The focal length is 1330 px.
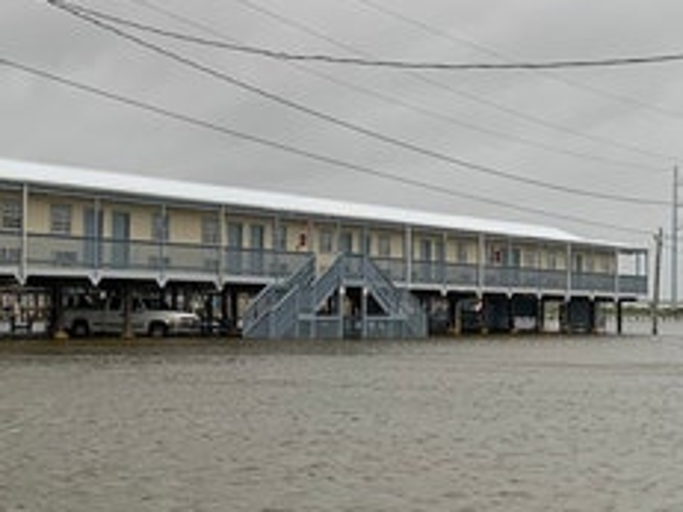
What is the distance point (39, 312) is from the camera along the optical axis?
213 ft

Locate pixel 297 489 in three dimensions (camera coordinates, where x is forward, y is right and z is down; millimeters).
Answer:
(12229, -416, 2121)

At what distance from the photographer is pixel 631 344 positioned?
6362 centimetres

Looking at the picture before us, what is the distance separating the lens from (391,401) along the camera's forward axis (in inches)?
913

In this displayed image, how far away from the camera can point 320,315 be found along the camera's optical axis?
5329 centimetres

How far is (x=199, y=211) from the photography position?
167 feet

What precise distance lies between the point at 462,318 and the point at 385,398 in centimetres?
4939

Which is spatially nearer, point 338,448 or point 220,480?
point 220,480

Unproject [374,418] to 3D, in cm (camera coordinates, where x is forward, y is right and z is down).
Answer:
(1963, 44, 235)

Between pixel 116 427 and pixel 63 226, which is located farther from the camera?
pixel 63 226

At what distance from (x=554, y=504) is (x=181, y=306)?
46146mm

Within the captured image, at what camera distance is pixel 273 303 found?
166 feet

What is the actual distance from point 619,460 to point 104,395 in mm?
9528

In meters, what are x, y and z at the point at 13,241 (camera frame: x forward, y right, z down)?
(40.07, -10.07, -0.43)

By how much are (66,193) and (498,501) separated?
32748mm

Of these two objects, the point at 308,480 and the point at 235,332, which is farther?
the point at 235,332

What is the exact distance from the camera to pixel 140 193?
149ft

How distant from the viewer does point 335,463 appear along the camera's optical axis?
1426cm

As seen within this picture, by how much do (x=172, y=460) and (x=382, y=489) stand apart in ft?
8.30

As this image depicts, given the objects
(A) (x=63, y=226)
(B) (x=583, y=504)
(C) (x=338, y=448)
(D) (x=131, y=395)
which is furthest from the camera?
(A) (x=63, y=226)

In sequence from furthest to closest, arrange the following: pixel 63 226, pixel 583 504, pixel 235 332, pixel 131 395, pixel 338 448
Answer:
pixel 235 332 → pixel 63 226 → pixel 131 395 → pixel 338 448 → pixel 583 504

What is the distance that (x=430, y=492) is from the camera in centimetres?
1252

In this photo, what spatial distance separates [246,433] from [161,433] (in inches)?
43.3
